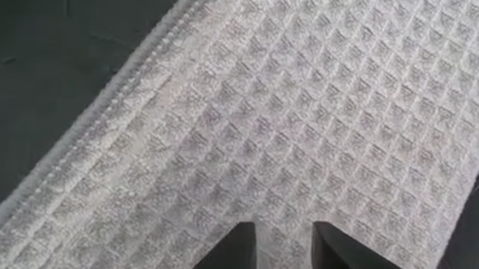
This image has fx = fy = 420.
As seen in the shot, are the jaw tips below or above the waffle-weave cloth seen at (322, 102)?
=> Below.
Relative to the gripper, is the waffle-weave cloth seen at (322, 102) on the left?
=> No
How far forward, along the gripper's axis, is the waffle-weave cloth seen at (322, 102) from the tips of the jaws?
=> 2.3 centimeters forward.
